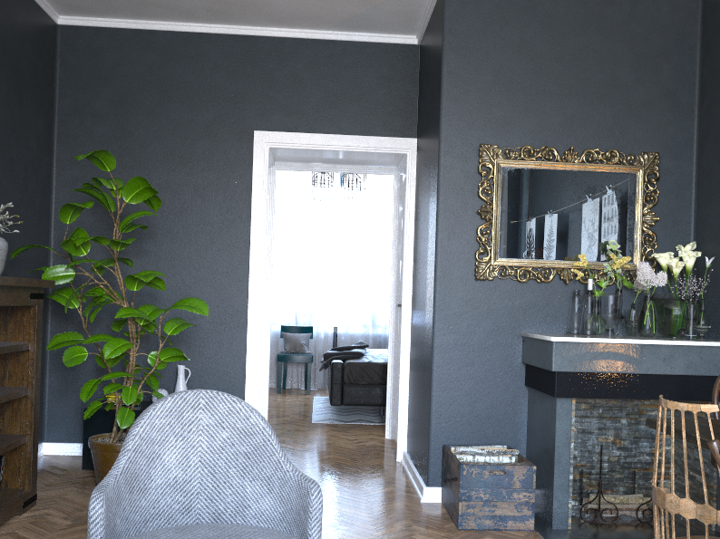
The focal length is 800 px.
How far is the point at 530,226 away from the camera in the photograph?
179 inches

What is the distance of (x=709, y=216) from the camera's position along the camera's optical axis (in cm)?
445

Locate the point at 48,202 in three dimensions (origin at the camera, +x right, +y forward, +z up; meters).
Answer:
(-2.11, 5.51, 0.45)

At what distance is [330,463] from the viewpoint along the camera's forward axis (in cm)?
546

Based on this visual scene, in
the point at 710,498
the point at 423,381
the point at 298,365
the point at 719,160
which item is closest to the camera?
the point at 710,498

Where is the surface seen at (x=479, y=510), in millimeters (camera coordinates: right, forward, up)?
(588, 3910, -1190)

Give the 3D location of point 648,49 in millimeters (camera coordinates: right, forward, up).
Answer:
(1662, 4654, 1266)

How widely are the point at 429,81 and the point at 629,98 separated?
123 cm

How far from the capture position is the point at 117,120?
562cm

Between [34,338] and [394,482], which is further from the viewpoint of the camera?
[394,482]

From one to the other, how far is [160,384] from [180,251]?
36.7 inches

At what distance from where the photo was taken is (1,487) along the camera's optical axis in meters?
4.12

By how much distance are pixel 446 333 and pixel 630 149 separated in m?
1.50

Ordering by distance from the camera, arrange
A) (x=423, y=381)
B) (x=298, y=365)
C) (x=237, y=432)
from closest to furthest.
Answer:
(x=237, y=432), (x=423, y=381), (x=298, y=365)

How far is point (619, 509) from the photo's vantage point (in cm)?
417

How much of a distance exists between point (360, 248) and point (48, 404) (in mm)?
5285

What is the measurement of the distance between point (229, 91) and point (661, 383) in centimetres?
345

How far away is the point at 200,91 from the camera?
5.66 metres

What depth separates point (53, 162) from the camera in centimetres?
559

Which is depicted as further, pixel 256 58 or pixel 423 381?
pixel 256 58

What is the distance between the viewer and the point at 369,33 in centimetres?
570

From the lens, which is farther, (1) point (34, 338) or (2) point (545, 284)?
(2) point (545, 284)

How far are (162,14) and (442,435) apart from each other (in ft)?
11.0
